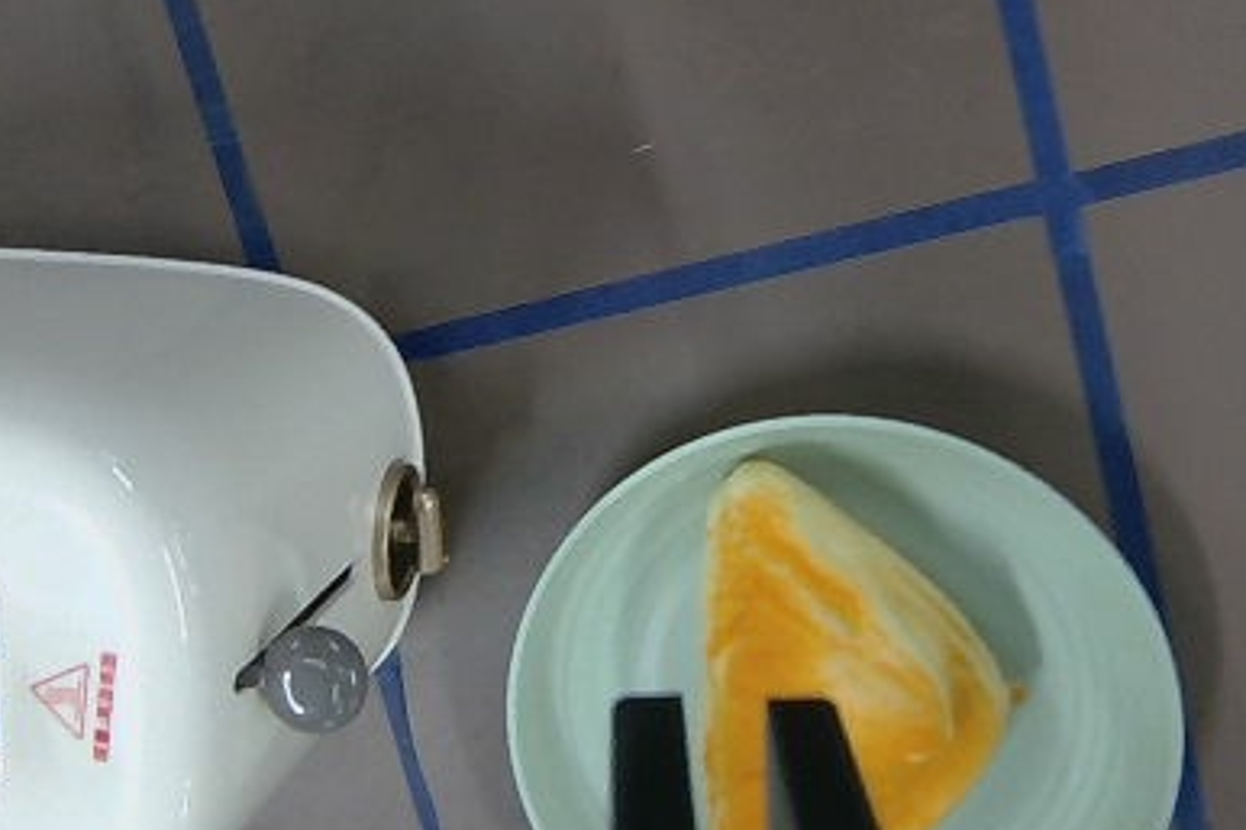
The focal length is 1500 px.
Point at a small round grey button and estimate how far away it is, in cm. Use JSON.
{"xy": [317, 676], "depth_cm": 33.1}
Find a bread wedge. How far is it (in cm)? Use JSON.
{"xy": [847, 666], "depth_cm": 41.8}
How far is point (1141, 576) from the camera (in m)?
0.446
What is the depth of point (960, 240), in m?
0.436
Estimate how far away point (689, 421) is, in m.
0.460
